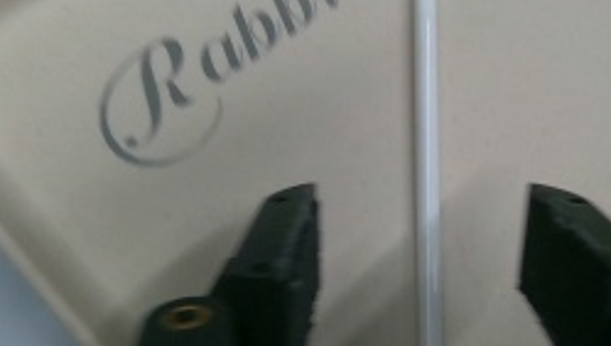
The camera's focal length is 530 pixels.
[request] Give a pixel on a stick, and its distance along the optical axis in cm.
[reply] (423,121), 14.0cm
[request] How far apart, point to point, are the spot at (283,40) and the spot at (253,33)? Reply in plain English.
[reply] About 0.8cm apart.
